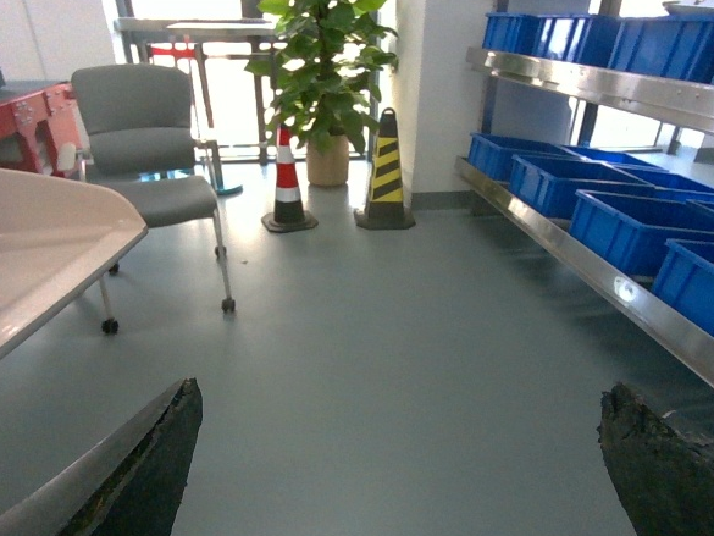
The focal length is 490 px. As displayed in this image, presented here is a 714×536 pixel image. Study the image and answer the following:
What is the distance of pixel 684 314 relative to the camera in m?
1.344

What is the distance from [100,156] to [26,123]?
0.883ft

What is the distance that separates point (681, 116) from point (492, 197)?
1121 mm

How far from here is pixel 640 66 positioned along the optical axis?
1480 mm

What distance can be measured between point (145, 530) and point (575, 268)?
187.0cm

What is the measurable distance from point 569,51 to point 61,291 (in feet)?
6.381

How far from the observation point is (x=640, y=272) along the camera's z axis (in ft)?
5.121

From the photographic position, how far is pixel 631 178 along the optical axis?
2.184 metres

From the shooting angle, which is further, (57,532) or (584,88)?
(584,88)

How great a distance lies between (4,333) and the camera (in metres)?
0.244

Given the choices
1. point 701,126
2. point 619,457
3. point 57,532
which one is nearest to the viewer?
point 57,532

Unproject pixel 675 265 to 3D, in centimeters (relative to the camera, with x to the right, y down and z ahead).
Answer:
(90.3, -0.6, 138.9)

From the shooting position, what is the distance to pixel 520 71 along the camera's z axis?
2.100 meters

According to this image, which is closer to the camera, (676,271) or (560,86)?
(676,271)

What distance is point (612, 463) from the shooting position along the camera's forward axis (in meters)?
0.091

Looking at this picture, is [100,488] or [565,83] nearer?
[100,488]

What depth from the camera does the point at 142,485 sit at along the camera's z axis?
0.075 meters

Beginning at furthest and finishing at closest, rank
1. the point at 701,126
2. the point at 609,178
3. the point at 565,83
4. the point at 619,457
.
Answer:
the point at 609,178 > the point at 565,83 > the point at 701,126 > the point at 619,457

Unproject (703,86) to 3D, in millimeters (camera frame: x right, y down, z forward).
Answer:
(855, -449, 1228)

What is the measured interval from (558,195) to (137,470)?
208.3 cm

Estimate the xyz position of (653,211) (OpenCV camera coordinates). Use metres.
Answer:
(1.090, -0.206, 1.809)

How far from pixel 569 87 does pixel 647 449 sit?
1.952 meters

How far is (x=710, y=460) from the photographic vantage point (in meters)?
0.074
